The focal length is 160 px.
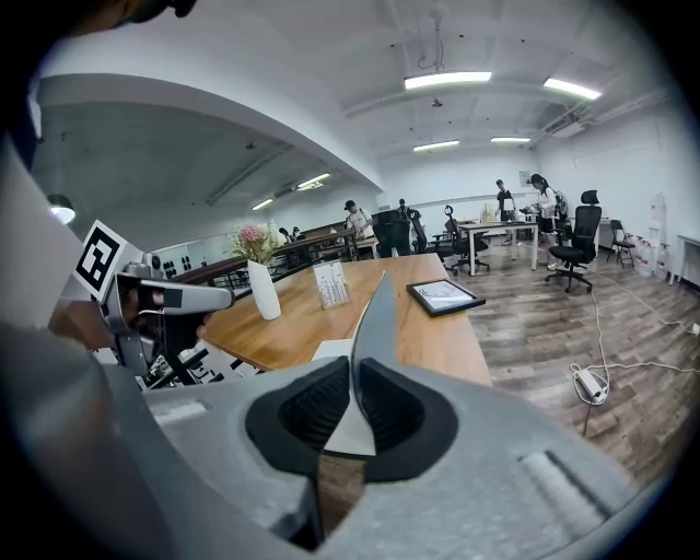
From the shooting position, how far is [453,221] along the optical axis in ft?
8.198

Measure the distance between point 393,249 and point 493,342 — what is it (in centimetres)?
168.3

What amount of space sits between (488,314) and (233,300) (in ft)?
6.503

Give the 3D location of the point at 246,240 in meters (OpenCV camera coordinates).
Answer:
(-0.314, -0.107, 0.429)

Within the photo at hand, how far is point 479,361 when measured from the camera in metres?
0.211

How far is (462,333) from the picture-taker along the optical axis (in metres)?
0.287

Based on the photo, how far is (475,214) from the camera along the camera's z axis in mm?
4339

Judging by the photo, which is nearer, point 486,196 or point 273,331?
point 273,331

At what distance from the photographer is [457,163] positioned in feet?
13.344

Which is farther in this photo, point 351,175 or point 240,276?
point 240,276

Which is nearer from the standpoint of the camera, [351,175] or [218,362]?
[218,362]

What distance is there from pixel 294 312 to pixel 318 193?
6026mm

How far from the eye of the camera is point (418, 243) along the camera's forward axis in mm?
2593

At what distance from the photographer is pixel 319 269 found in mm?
535

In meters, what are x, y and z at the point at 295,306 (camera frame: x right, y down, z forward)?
(-0.216, 0.113, 0.592)

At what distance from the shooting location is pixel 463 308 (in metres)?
0.359

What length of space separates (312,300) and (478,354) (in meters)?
0.548

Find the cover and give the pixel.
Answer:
(376, 317)
